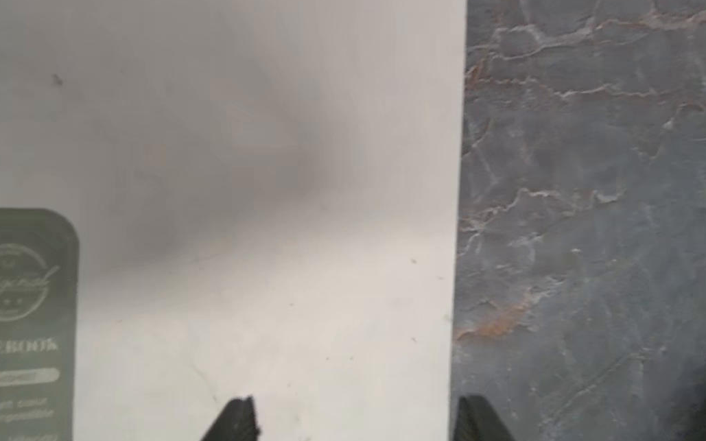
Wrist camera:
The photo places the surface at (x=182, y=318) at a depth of 5.7 inches.
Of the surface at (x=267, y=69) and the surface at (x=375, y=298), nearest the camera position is the surface at (x=267, y=69).
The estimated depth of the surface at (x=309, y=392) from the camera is 6.3 inches.
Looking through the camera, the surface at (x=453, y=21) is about 6.2 inches away.
